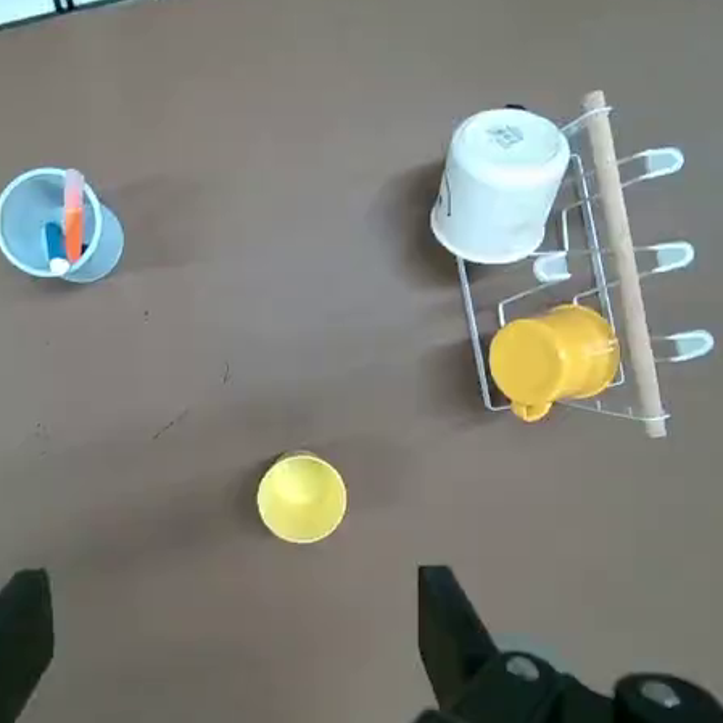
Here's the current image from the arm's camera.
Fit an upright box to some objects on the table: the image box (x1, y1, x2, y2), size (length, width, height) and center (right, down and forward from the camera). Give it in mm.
yellow cup: [258, 452, 346, 544]; [75, 70, 72]; [-57, 120, 580] mm

